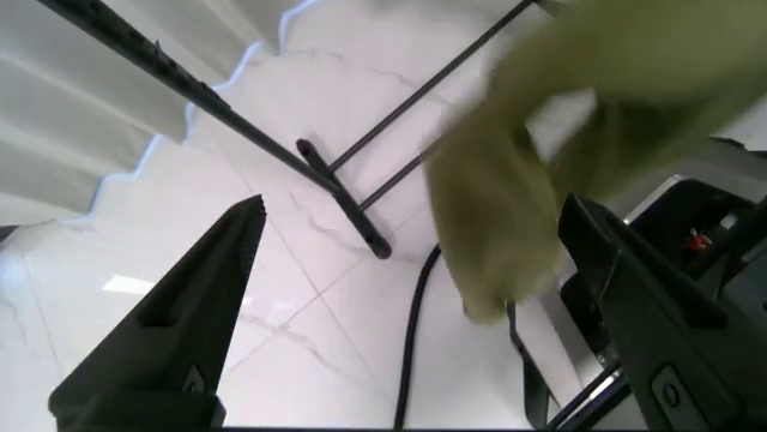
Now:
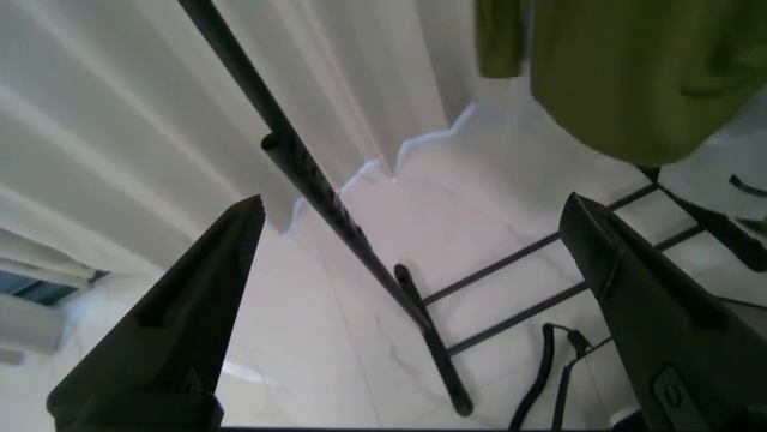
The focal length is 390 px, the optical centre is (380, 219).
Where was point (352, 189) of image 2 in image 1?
[241, 78]
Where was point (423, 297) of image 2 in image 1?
[329, 163]
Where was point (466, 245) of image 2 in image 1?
[362, 105]
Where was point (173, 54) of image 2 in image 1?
out of view
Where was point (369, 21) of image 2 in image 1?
out of view
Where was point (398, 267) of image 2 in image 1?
[300, 142]
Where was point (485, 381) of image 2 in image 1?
[398, 222]
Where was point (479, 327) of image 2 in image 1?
[386, 177]
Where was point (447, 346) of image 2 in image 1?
[359, 202]
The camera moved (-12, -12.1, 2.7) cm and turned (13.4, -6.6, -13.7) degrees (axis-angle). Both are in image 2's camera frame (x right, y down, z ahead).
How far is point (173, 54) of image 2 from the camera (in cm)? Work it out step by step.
Match in image 1: out of view, so can't triangulate
Depth ≈ 86.2 cm
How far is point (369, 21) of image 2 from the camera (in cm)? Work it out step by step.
Match in image 1: out of view, so can't triangulate
Depth ≈ 95.8 cm
